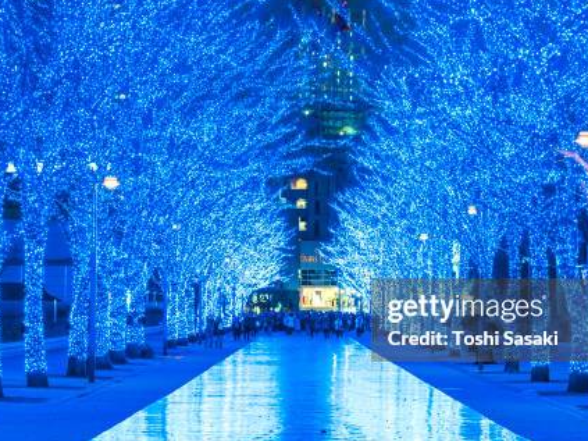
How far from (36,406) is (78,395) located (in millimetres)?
4265

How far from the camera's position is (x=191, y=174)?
194ft

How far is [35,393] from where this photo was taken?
36.7m

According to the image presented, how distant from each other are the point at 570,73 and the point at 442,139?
2171 cm

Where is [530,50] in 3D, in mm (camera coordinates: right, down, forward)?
(4972, -3568, 33290)

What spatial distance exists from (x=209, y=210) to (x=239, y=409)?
149 ft

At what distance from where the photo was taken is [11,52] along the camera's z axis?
36.3 meters

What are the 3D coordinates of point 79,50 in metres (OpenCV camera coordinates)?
(-4.58, -3.63, 33.89)

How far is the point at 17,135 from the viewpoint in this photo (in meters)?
33.5

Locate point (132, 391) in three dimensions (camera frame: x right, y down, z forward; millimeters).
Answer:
(-4017, 4259, 39395)

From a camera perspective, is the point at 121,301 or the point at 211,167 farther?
the point at 211,167

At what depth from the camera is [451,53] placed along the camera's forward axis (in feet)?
146

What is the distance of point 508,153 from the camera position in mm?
41128

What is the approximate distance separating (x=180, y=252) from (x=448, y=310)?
15217mm

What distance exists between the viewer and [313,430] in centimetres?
2685

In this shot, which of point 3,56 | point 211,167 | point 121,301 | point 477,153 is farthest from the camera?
point 211,167

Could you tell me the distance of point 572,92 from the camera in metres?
36.9

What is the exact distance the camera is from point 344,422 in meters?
28.9

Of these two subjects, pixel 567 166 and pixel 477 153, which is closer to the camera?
pixel 567 166

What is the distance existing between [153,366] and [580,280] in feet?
64.2

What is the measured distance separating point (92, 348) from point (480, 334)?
78.5 ft

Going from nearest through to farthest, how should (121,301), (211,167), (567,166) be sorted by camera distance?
(567,166) < (121,301) < (211,167)
